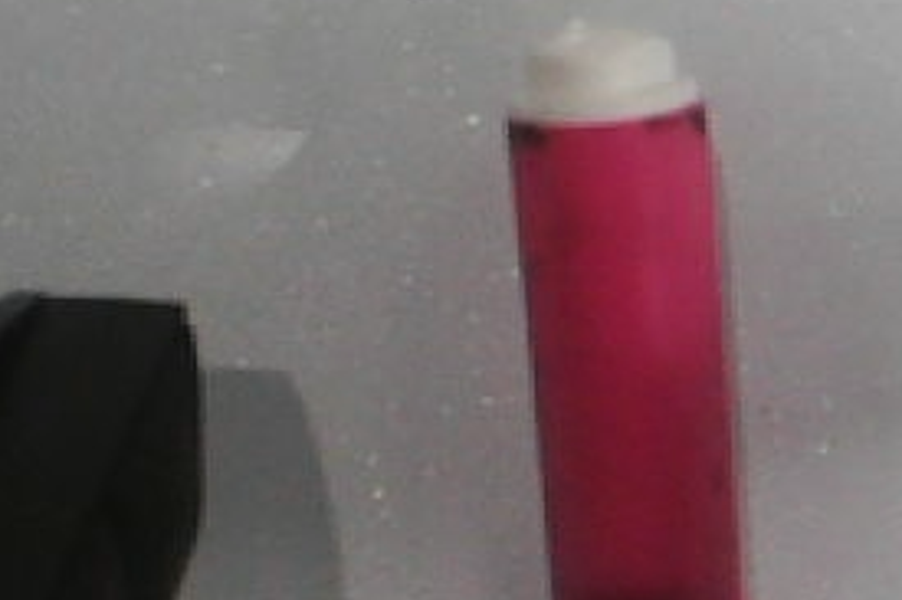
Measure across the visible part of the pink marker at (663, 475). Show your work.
Real span: about 1.5 cm
Endpoints: (543, 487), (735, 469)
Span in the image = sqrt((735 - 543)^2 + (487 - 469)^2) = 193 px
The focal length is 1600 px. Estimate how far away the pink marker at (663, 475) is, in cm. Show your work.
Distance from the camera = focal length * real span / span in the image = 1600 * 1.5 / 193 = 12.4 cm
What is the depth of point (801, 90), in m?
0.131
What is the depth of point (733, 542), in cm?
12.6
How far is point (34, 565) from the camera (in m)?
0.083
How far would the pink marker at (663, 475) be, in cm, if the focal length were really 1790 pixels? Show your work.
Distance from the camera = focal length * real span / span in the image = 1790 * 1.5 / 193 = 13.9 cm
